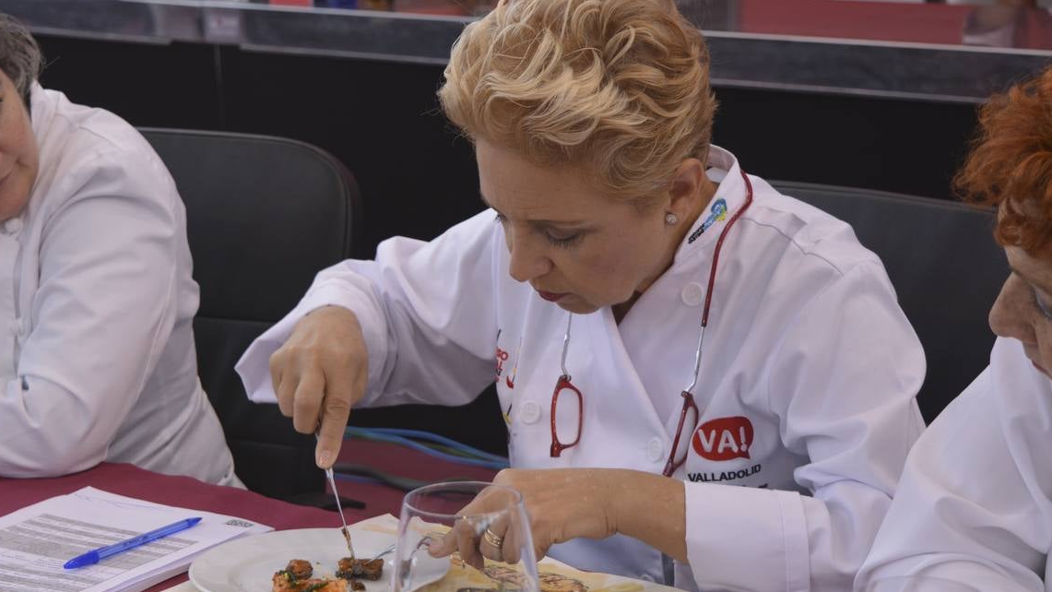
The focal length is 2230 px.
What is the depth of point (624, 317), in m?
1.72
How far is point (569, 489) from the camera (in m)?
1.52
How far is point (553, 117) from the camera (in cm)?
153.3
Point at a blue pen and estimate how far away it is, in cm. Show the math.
Position in the image: (129, 544)
Endpoints: (62, 566), (199, 519)
Size in pixels = sqrt((199 - 62)^2 + (566 - 519)^2) = 145 px
True size ≈ 10.0 cm
Depth = focal length * true size / size in pixels = 2230 * 10.0 / 145 = 153.8 cm
